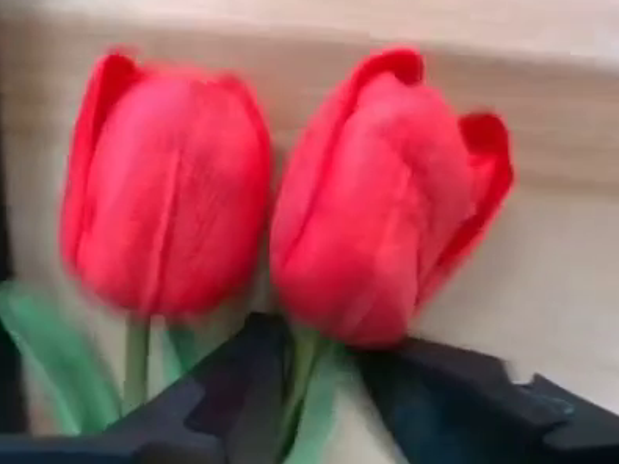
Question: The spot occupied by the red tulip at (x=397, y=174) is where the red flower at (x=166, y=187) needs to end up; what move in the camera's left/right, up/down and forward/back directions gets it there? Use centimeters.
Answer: 3.6 cm right, 0.1 cm up, 0.6 cm back

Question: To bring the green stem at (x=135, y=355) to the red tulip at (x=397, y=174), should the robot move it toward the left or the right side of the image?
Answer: right

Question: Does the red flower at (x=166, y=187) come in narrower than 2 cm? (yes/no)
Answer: no

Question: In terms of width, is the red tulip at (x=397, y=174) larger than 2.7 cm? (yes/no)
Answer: yes

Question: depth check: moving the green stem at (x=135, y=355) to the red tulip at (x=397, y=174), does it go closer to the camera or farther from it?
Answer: closer

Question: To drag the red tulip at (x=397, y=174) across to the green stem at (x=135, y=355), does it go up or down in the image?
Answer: down

